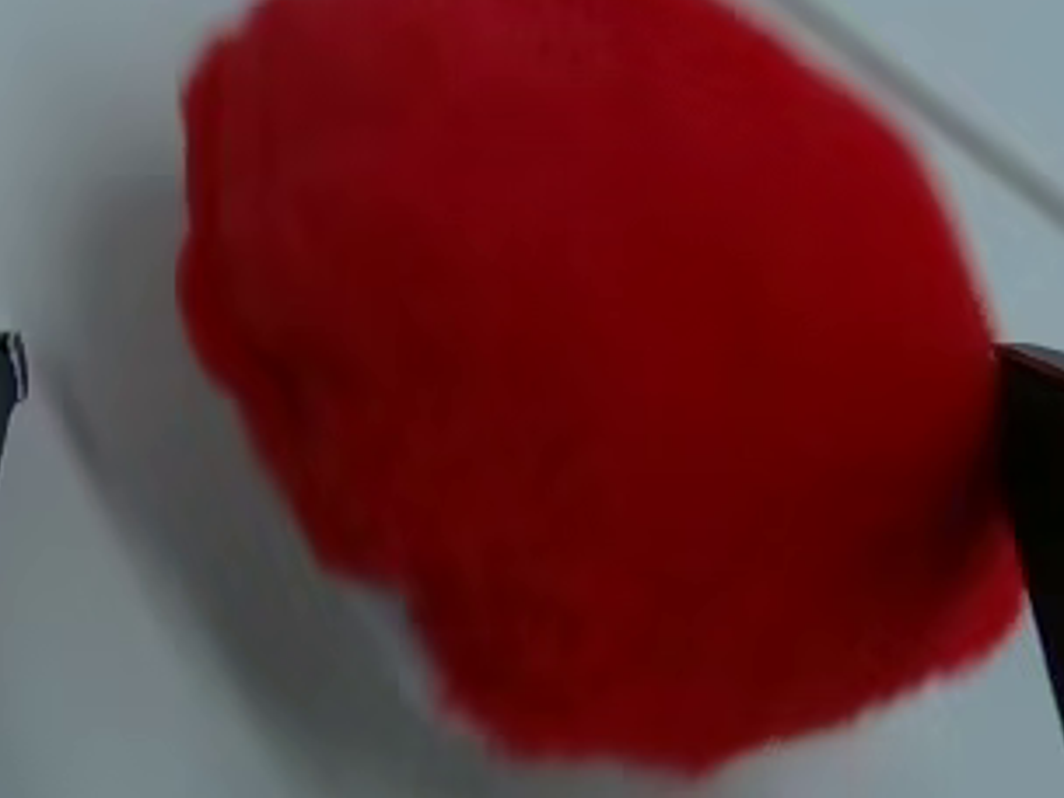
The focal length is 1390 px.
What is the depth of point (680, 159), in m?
0.094
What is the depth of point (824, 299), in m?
0.088
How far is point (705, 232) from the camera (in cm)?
9.1
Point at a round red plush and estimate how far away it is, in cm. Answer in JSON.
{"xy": [610, 348], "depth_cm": 8.6}
